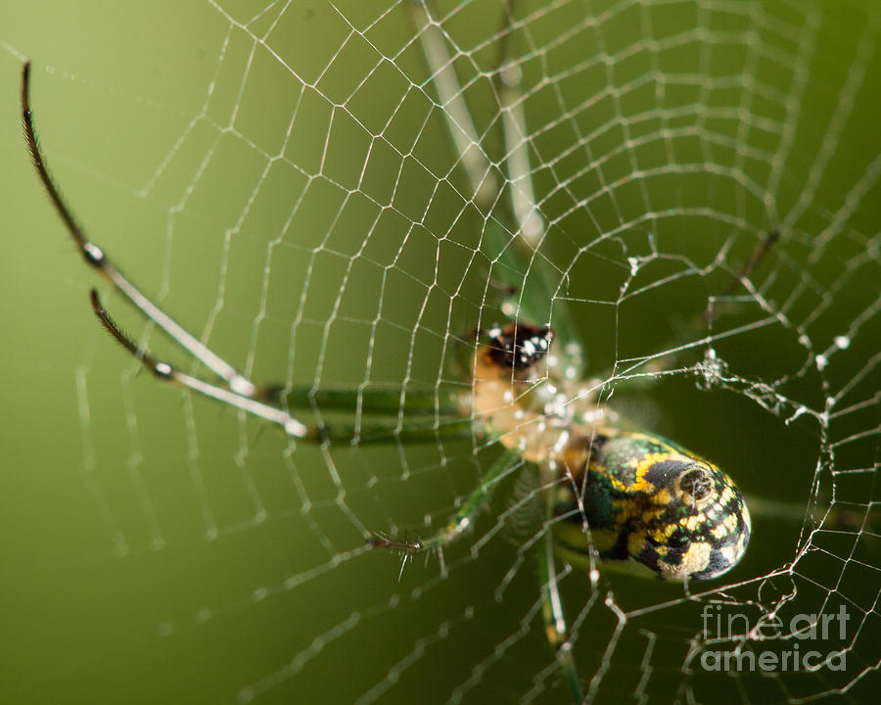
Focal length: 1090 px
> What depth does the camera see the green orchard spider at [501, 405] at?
1 in
